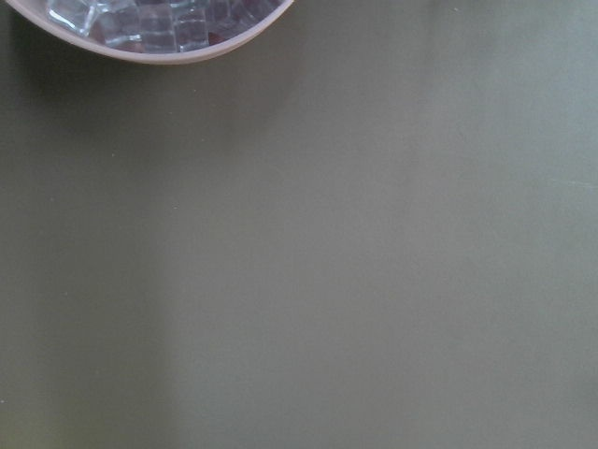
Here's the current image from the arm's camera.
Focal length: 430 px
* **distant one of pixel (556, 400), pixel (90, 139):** pixel (556, 400)
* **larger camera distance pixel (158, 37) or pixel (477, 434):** pixel (477, 434)
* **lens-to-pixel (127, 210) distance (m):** 0.318
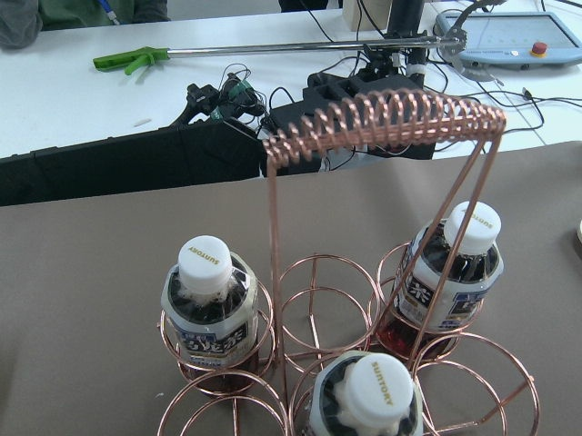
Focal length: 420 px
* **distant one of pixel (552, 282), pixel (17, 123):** pixel (17, 123)
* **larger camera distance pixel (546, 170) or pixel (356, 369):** pixel (546, 170)
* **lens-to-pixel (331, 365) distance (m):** 0.239
